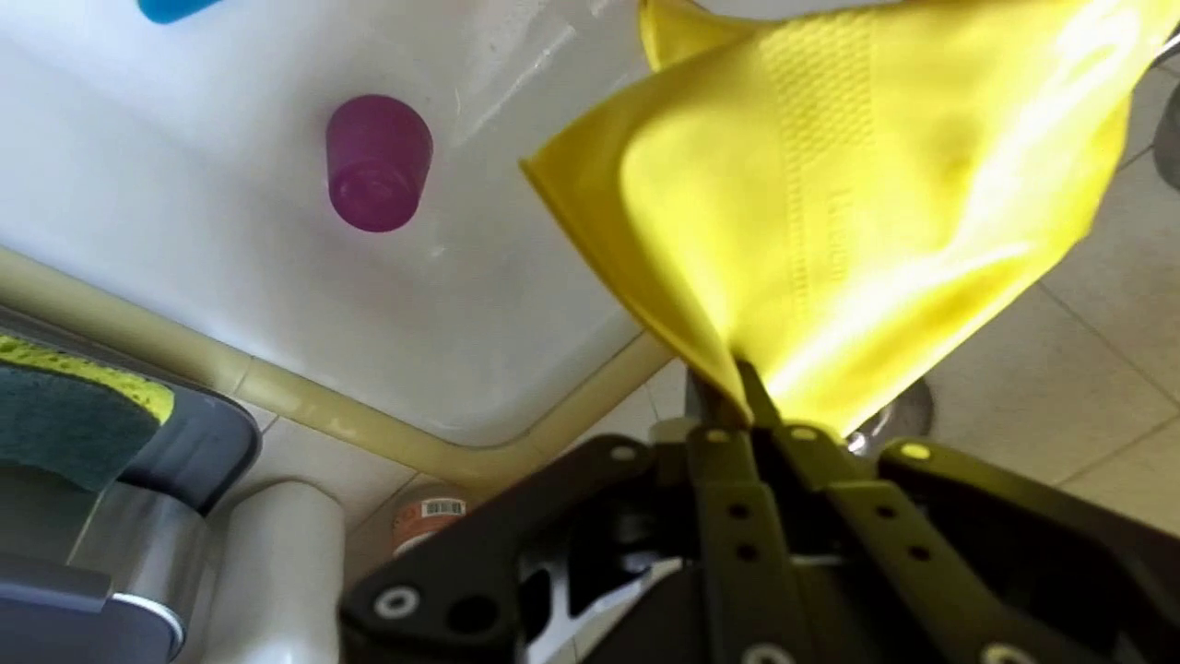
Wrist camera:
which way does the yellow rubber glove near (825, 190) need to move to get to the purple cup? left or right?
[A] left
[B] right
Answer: [A] left
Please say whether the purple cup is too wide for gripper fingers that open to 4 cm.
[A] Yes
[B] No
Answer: [A] Yes
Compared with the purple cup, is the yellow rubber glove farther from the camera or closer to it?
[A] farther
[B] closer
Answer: [B] closer
